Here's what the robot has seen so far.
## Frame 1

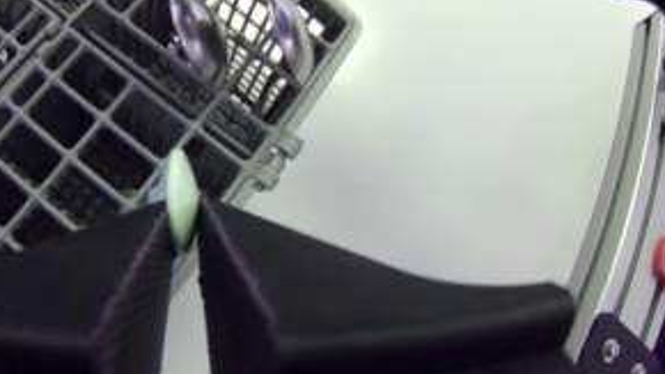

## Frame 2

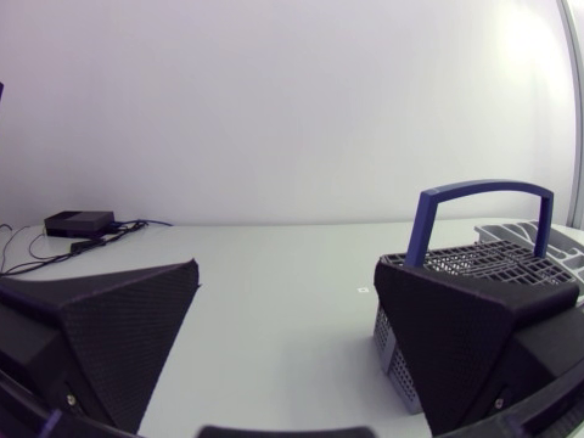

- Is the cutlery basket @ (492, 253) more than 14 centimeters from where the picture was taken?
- Yep.
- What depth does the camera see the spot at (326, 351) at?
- Its depth is about 31.8 centimeters.
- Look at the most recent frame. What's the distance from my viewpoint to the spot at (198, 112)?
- Roughly 71.6 centimeters from the viewpoint.
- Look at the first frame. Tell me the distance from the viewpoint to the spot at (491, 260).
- About 31.2 centimeters from the camera.
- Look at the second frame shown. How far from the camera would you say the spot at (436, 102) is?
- 73.2 centimeters from the camera.
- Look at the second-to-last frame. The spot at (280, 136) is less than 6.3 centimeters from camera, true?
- Nope.
